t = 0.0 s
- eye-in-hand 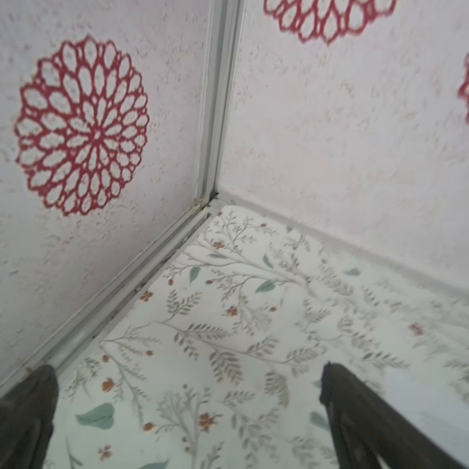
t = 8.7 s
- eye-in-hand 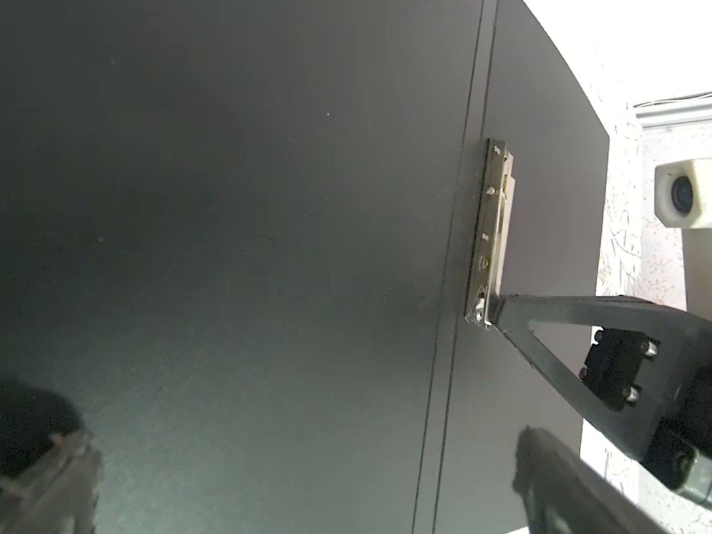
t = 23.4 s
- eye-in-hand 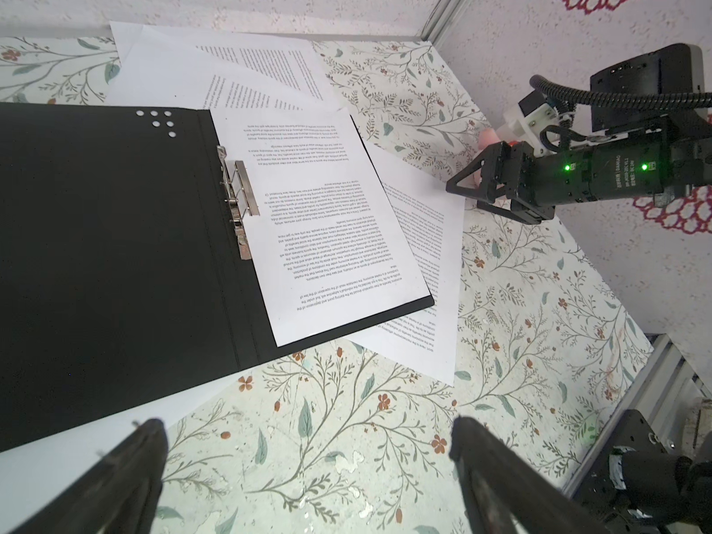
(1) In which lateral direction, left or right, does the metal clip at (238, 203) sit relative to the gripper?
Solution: left
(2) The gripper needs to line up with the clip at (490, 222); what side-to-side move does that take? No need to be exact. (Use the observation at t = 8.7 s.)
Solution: right by 101 millimetres
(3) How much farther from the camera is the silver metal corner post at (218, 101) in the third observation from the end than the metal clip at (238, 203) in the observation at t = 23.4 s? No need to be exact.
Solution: 114 millimetres
